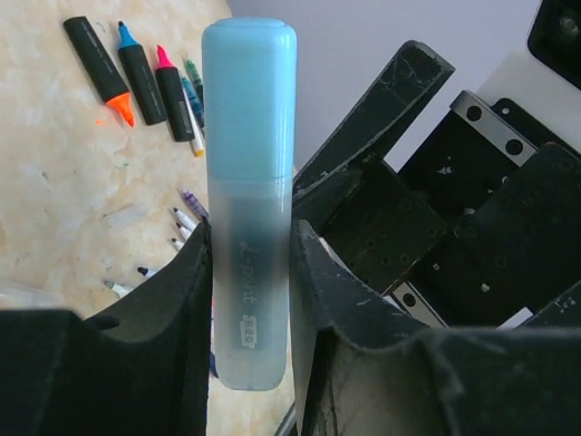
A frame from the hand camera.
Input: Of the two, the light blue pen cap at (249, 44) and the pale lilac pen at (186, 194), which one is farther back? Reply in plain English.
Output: The farther one is the pale lilac pen.
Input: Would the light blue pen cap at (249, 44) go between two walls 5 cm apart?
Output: Yes.
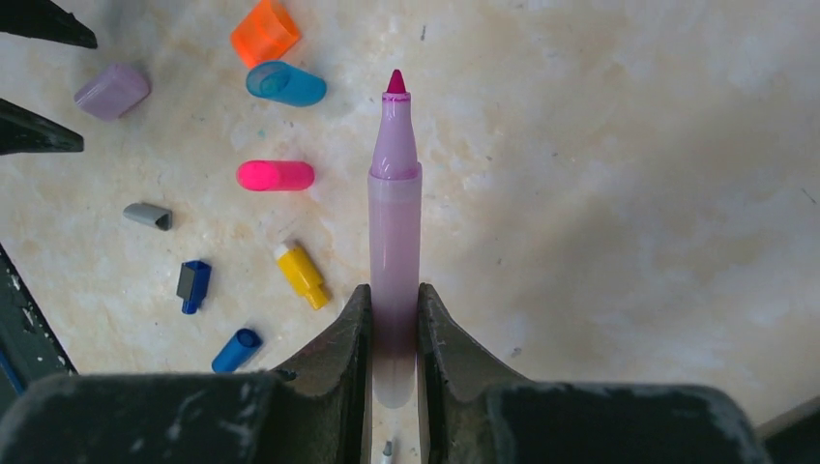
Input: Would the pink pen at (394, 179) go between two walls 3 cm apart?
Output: Yes.
